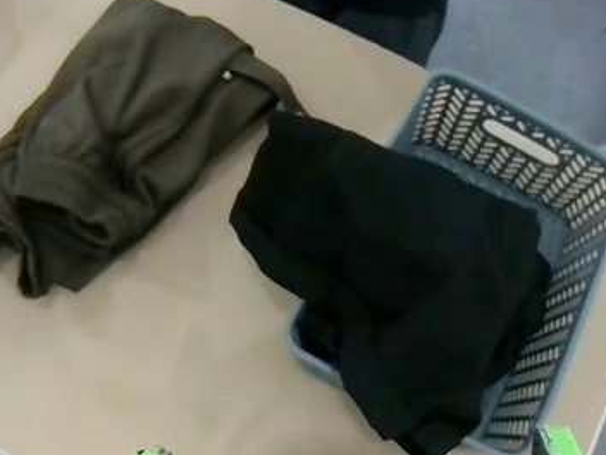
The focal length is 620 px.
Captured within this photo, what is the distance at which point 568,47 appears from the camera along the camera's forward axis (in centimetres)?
184.7

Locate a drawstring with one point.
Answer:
(265, 81)

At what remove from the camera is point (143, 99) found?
602 mm

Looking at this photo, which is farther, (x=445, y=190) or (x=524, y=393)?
(x=524, y=393)

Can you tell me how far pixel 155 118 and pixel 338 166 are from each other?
246 mm

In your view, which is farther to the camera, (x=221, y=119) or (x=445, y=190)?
(x=221, y=119)

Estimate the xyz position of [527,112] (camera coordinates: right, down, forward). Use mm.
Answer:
(208, -111, 556)

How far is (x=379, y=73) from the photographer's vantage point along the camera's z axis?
0.712 meters

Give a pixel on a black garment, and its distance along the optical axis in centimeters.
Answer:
(393, 280), 43.7 centimeters

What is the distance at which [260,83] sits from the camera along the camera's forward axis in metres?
0.628

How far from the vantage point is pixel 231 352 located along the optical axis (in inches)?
23.40

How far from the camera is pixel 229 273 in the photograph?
623mm

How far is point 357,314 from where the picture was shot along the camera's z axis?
0.460 metres

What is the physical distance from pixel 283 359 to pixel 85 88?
0.341 meters

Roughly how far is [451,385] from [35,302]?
1.399ft

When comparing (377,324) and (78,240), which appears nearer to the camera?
(377,324)

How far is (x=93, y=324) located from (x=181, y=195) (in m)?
0.156

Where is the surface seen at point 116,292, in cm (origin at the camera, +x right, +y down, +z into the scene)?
(-18.9, 6.2, 61.2)

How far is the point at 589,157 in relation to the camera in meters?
0.556
